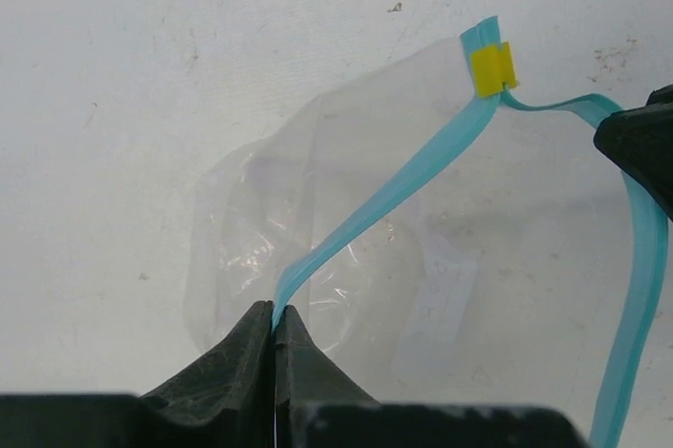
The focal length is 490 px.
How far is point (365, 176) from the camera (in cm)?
35.6
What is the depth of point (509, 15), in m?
0.341
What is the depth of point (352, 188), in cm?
35.7
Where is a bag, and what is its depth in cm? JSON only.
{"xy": [456, 281], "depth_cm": 33.8}
